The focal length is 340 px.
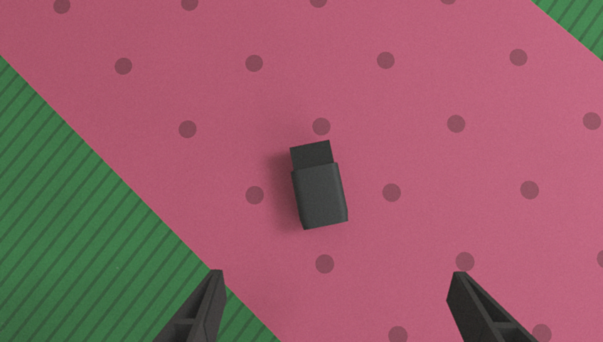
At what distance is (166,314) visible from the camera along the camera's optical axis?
0.20 m

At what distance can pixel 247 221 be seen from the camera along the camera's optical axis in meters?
0.20

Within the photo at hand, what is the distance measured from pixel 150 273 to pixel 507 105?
23.8cm

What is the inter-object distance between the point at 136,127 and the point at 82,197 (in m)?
0.05

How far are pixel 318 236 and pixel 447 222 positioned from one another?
0.251 ft

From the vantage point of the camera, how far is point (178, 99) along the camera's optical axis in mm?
213

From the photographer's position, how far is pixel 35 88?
214mm

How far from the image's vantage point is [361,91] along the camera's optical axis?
21.2 cm

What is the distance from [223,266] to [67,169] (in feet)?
0.37

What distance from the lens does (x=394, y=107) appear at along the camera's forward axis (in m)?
0.21

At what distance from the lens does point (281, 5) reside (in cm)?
21.8

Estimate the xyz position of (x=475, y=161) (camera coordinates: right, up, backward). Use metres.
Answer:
(0.105, 0.006, -0.207)

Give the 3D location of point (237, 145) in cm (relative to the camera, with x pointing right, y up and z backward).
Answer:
(-3.9, 1.5, -20.9)

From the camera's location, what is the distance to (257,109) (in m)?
0.21
